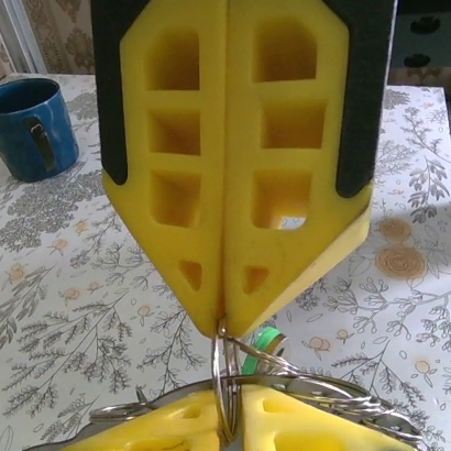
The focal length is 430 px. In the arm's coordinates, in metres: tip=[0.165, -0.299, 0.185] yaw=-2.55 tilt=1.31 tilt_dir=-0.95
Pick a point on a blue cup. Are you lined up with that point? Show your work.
Blue cup: at (23, 113)
Spot straight below the gripper: (232, 408)
Error right in the picture ≈ -0.210 m
Error up in the picture ≈ 0.359 m
Picture right, in the arm's axes = (cos(yaw), sin(yaw)) = (cos(-2.55), sin(-2.55)) = (-0.830, -0.558)
Picture up, in the arm's axes = (-sin(yaw), cos(yaw)) = (0.558, -0.830)
Move = error right · picture right + error up · picture up = -0.210 · (-0.830, -0.558) + 0.359 · (0.558, -0.830) = (0.375, -0.181) m
Goal = tip + move = (0.165, -0.299) + (0.375, -0.181) = (0.540, -0.480) m
Length of the move = √(0.375² + (-0.181)²) = 0.416 m
Lined up (within 0.02 m)? 0.416 ≥ 0.02, so no
